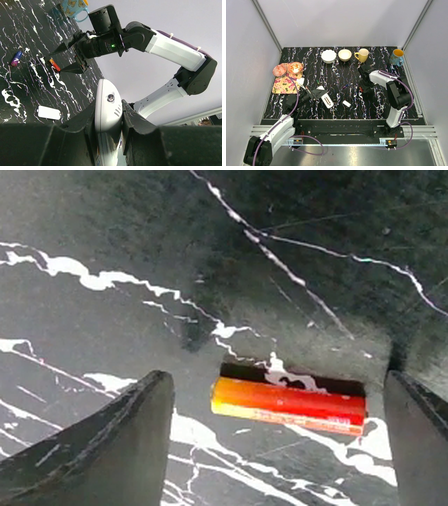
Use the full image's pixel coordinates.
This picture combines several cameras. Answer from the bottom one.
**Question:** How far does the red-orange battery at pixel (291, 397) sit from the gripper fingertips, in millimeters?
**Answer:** 6 mm

